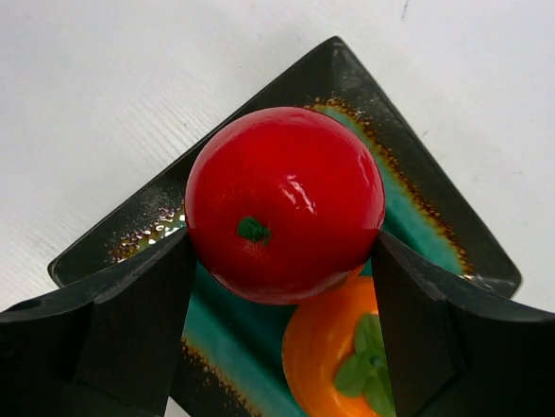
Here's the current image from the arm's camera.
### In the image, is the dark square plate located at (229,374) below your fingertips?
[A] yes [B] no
[A] yes

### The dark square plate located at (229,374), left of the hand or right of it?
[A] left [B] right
[A] left

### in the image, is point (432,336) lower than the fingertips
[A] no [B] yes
[B] yes

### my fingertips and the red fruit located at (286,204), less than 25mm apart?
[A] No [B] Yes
[A] No

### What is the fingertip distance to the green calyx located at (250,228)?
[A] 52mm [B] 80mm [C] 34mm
[C] 34mm

